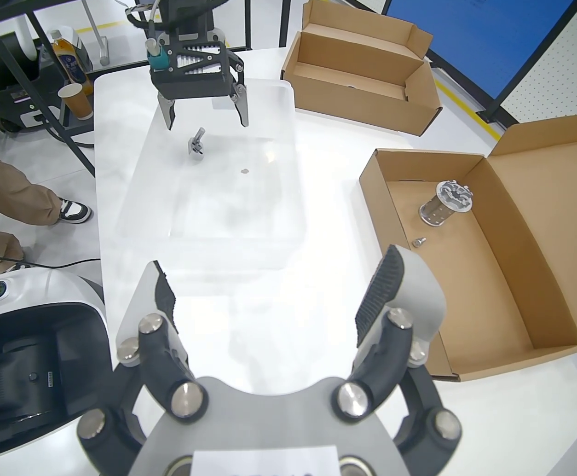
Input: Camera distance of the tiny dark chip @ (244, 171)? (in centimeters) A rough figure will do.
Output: 38 cm.
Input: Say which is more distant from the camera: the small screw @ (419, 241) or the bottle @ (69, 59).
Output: The bottle.
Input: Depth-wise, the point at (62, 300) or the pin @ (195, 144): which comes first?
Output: The pin @ (195, 144).
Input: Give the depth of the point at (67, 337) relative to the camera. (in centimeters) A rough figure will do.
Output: 51 cm.
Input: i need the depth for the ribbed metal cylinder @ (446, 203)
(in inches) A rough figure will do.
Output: 13 in.
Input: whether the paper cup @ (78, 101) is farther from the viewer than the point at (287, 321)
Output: Yes.
